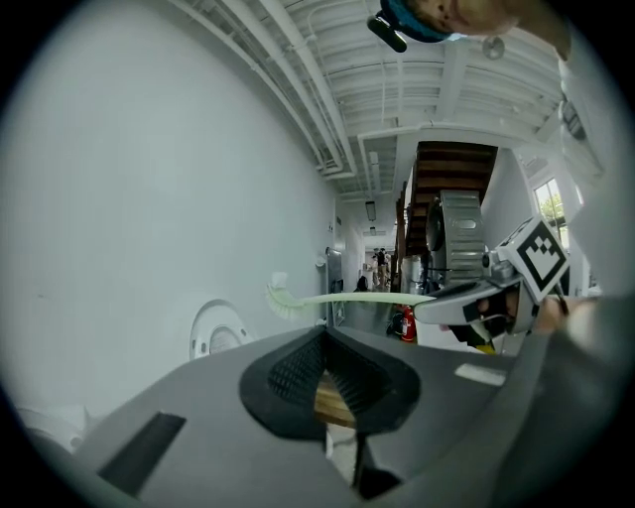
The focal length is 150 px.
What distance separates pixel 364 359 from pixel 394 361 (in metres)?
0.017

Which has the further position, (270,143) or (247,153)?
(270,143)

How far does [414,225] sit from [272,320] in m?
2.829

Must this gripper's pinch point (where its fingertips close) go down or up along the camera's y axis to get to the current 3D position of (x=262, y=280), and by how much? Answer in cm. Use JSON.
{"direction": "down", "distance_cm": 15.0}

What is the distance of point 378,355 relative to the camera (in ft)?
0.200

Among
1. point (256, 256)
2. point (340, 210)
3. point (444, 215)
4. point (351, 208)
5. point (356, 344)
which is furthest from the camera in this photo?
point (351, 208)

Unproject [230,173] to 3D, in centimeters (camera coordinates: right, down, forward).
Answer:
(-53.1, -47.6, 76.6)

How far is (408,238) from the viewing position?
113.19 inches

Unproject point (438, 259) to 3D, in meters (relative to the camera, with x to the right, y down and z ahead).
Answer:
(1.392, 0.088, 1.477)

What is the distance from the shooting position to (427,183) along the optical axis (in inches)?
72.44

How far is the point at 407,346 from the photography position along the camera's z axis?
63 mm

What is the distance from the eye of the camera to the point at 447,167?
1521 millimetres

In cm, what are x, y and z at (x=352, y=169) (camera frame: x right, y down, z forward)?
(49.1, -120.0, 197.7)

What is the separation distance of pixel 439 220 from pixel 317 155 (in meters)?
1.649

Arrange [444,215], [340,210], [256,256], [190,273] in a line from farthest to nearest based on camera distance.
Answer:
[340,210] → [444,215] → [256,256] → [190,273]

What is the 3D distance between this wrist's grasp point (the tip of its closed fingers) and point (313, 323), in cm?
190.6

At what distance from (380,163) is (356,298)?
2690 millimetres

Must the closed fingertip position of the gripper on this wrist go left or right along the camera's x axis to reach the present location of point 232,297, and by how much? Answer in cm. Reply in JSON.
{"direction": "left", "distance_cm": 50.8}

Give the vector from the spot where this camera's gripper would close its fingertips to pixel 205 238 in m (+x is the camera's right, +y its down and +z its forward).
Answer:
(-0.576, -0.120, 0.538)

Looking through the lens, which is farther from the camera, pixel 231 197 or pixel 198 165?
pixel 231 197

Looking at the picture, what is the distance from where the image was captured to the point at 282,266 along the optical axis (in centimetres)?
125.6

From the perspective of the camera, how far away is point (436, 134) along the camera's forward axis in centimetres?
123.8

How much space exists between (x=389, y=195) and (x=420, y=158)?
1355mm

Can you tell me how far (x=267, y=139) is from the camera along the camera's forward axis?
1043 millimetres

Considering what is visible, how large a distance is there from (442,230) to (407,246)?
176.0cm

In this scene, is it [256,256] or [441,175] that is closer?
[256,256]

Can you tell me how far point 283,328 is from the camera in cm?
121.1
